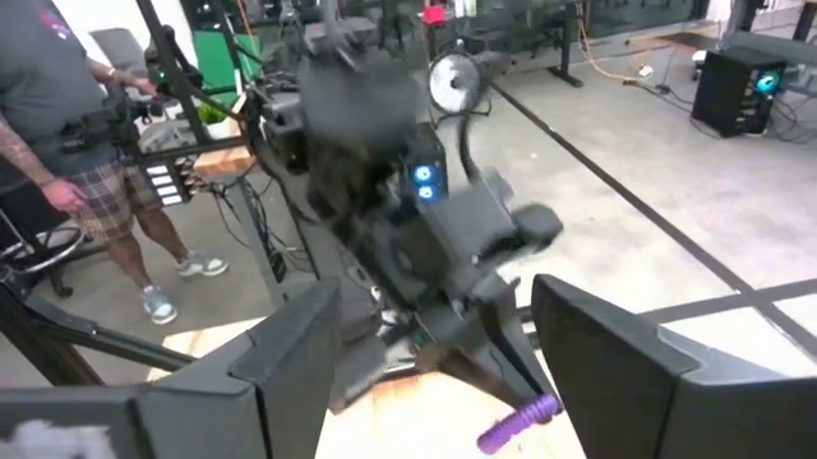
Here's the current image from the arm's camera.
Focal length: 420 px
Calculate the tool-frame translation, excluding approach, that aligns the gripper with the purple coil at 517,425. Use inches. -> Right: 1.8 in, then down: 4.3 in
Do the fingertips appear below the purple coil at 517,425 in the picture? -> No
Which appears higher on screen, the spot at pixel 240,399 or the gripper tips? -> The gripper tips
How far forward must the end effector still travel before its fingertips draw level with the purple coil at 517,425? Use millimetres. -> 61 mm
